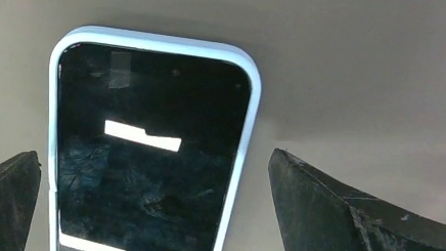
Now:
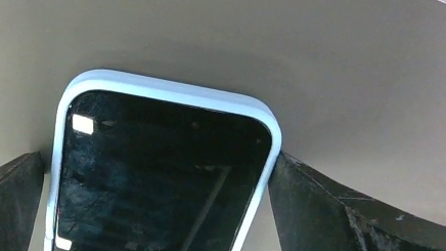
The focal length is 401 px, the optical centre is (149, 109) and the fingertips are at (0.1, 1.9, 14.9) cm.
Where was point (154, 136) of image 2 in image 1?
[140, 86]
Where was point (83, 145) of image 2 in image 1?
[75, 97]
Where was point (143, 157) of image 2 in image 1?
[131, 107]
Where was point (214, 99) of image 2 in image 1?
[193, 47]
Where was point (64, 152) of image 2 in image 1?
[59, 103]
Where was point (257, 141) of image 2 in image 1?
[236, 86]
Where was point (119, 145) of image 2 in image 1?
[107, 96]
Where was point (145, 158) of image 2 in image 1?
[133, 108]
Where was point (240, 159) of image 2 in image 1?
[222, 106]
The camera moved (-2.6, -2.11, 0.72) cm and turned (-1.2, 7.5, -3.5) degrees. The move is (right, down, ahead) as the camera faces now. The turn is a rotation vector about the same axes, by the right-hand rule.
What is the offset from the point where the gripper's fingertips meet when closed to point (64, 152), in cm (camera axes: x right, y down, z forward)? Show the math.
Match in image 1: (59, 103)
Lens distortion: small
Without the rotation = (59, 103) rotated by (1.2, -7.5, 3.5) degrees = (3, 87)
Disparity in y = 87 - 152 = -65 px
Pixels from centre = 87 - 109 = -22 px
Depth = (focal length * move down - pixels from centre * move ahead) / disparity = (401 * (-2.11) - (-22) * 0.72) / (-65) = (-846.11 - (-15.84)) / (-65) = -830.27 / (-65) = 12.8 cm
Right of the camera = (x - centre x) * depth / focal length = (64 - 149) * 12.8 / 401 = -2.7 cm
Down from the camera = (y - centre y) * depth / focal length = (152 - 109) * 12.8 / 401 = 1.4 cm
Offset = (right, down, depth) - fingertips = (-2.7, 1.4, 12.8) - (0.1, 1.9, 14.9) = (-2.8, -0.5, -2.1) cm
Between the fingers? no
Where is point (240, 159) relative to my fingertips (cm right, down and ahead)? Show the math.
Match in image 1: (222, 106)
Lens distortion: small
Without the rotation = (222, 106) rotated by (1.2, -7.5, 3.5) degrees = (169, 101)
Disparity in x = 169 - 240 = -71 px
Pixels from centre = 169 - 149 = 20 px
Depth = (focal length * move right - pixels from centre * move ahead) / disparity = (401 * (-2.6) - 20 * 0.72) / (-71) = (-1042.6 - 14.4) / (-71) = -1057 / (-71) = 14.9 cm
Right of the camera = (x - centre x) * depth / focal length = (240 - 149) * 14.9 / 401 = 3.4 cm
Down from the camera = (y - centre y) * depth / focal length = (159 - 109) * 14.9 / 401 = 1.9 cm
Offset = (right, down, depth) - fingertips = (3.4, 1.9, 14.9) - (0.1, 1.9, 14.9) = (3.3, 0.0, 0.0) cm
Between the fingers? maybe
